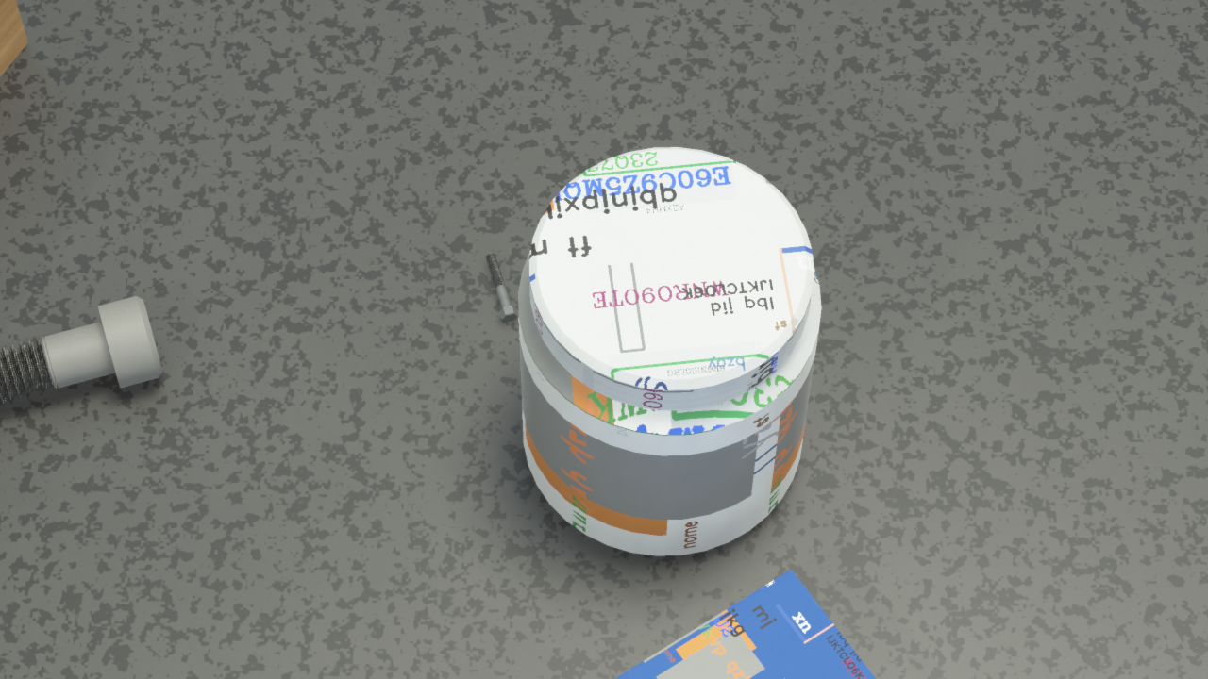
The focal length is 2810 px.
Next, the distance between the bolt at (501, 290) and the jar at (666, 350).
A: 7.3 centimeters
B: 2.3 centimeters
C: 4.1 centimeters
D: 13.0 centimeters
D
For this photo, is the spot at (802, 207) or the jar at (666, 350) closer to the camera?
A: the jar at (666, 350)
B: the spot at (802, 207)
A
Report the depth value at the bolt at (501, 290).
A: 395.9 centimeters
B: 182.4 centimeters
C: 84.1 centimeters
D: 38.8 centimeters
C
How much distance separates the camera from the spot at (752, 510)?
A: 115.8 centimeters
B: 78.9 centimeters
C: 53.7 centimeters
D: 36.6 centimeters
B
what depth is the spot at (779, 240) at
A: 73.8 centimeters
B: 16.0 centimeters
C: 34.4 centimeters
D: 158.4 centimeters
A
camera to the spot at (71, 130) distance pls
A: 87.3 centimeters
B: 44.6 centimeters
C: 22.8 centimeters
D: 170.8 centimeters
A
